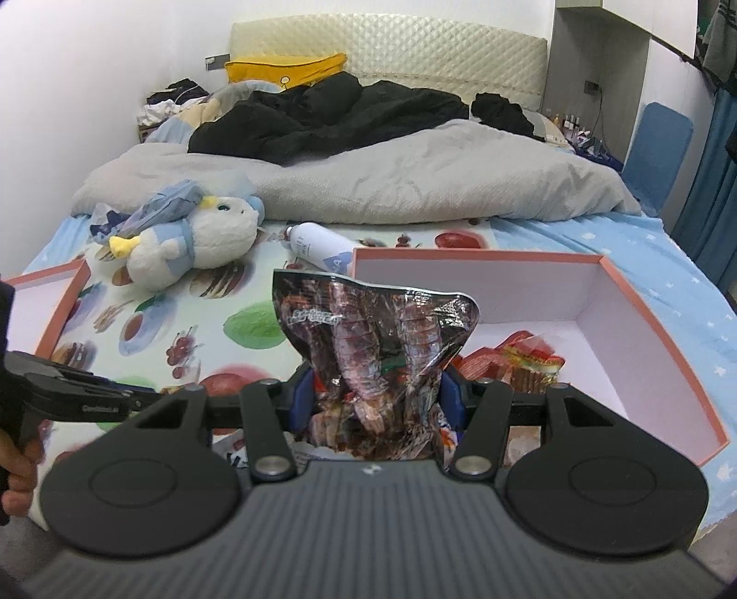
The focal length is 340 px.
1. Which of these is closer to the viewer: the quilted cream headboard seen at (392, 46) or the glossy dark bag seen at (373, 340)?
glossy dark bag
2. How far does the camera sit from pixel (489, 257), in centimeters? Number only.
38.3
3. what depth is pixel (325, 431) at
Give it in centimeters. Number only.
11.7
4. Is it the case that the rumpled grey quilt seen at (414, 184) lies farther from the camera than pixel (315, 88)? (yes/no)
no
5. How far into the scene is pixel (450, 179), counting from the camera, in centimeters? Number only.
62.5
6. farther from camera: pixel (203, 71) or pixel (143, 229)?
pixel (203, 71)
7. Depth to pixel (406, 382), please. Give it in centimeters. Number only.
12.6
